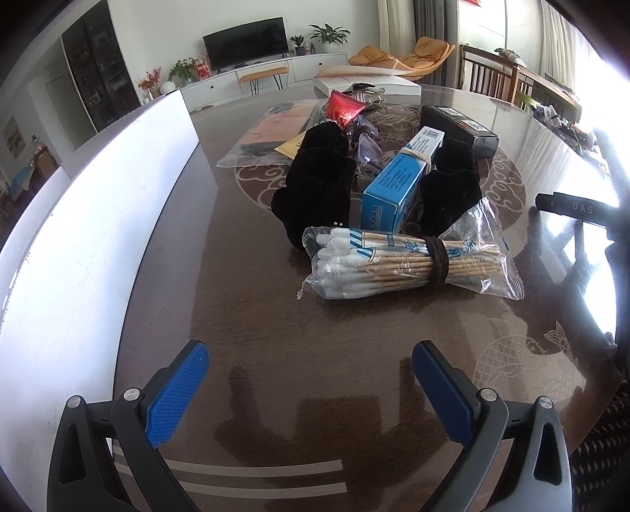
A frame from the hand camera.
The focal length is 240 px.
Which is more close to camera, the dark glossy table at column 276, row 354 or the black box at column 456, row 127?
the dark glossy table
